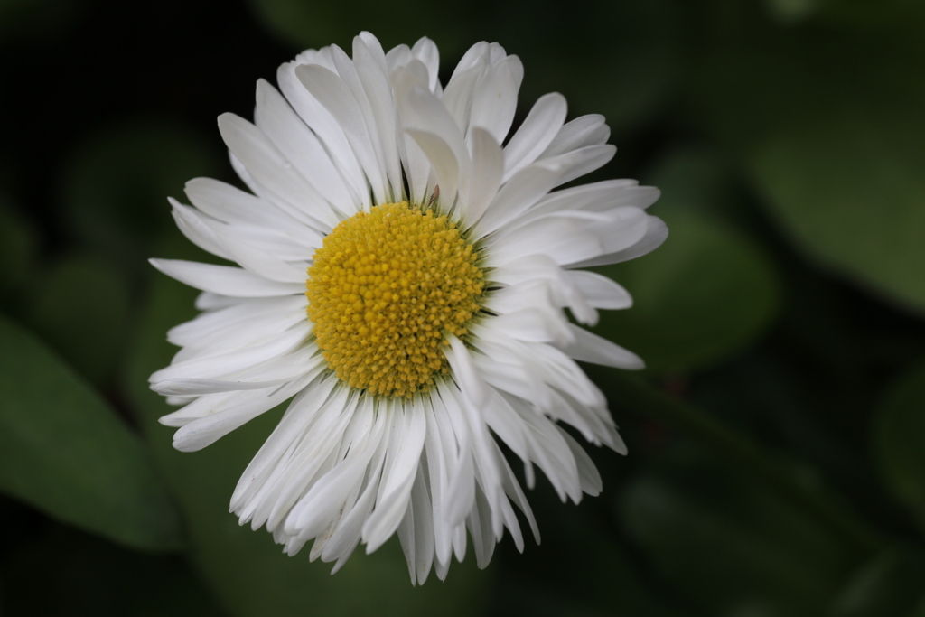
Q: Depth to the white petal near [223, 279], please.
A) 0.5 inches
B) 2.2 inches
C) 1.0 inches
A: B
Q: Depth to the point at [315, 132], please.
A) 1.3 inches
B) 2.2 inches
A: B
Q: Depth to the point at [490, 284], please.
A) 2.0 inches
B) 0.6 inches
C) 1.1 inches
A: A
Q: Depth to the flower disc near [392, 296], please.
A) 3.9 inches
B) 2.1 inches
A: B
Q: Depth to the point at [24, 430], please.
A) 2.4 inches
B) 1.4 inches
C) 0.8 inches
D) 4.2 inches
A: A
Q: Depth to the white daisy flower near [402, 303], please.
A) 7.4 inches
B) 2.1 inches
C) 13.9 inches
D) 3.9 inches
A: B
